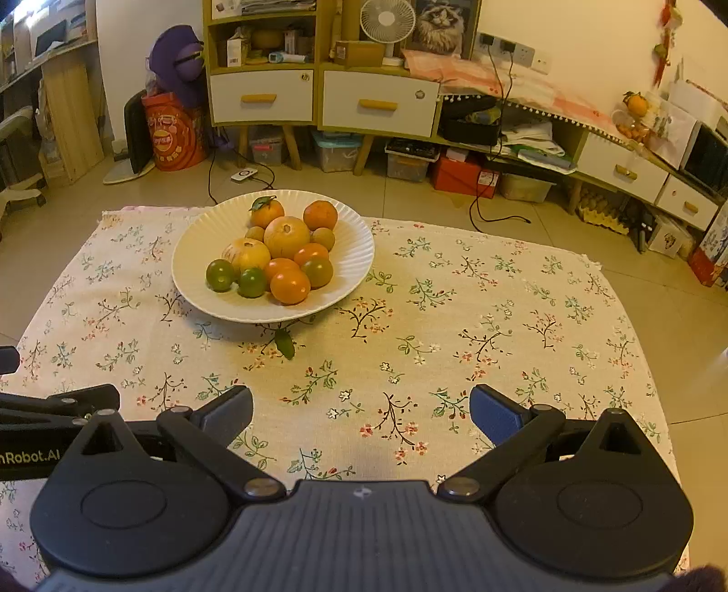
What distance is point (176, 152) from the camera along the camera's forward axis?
1102mm

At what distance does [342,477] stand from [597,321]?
0.349 meters

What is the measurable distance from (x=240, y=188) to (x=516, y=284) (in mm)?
982

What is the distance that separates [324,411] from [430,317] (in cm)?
14.2

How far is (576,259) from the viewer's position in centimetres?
42.5

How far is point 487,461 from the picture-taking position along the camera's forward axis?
0.063 metres

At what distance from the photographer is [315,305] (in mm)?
285

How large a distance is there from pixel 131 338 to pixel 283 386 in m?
0.171

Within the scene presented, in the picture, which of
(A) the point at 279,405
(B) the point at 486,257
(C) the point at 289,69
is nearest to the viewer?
(A) the point at 279,405

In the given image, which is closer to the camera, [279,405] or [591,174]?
[279,405]

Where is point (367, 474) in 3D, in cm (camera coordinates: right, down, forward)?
(0.5, 12.0, 22.7)

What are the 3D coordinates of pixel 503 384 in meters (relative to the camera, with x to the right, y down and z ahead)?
(0.130, 0.068, 0.284)

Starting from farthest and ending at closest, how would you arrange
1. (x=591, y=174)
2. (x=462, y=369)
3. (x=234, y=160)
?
(x=234, y=160) > (x=591, y=174) > (x=462, y=369)

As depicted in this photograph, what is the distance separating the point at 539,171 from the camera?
1030 millimetres

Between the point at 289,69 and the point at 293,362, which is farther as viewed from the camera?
the point at 289,69

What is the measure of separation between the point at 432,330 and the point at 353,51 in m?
0.932

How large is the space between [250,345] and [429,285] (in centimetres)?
19.3

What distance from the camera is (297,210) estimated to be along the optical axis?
1.280ft

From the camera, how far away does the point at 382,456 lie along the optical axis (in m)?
0.237

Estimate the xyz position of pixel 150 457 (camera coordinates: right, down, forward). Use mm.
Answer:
(-45, 31, 57)

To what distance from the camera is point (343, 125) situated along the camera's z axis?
99.0 centimetres

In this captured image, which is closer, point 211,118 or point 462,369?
point 462,369

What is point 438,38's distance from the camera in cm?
90.5
